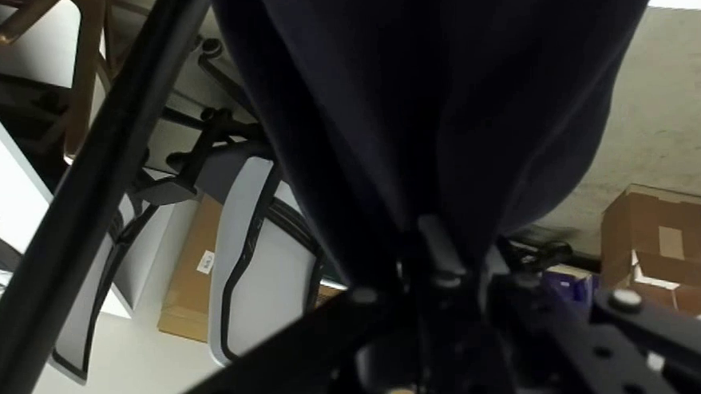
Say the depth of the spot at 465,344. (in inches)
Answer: approx. 3.9 inches
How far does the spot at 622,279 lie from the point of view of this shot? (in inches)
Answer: approx. 90.5 inches
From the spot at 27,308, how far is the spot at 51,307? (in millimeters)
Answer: approx. 9 millimeters
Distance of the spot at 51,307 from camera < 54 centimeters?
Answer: yes
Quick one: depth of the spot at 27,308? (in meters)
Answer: approx. 0.242 meters
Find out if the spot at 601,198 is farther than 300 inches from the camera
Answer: no
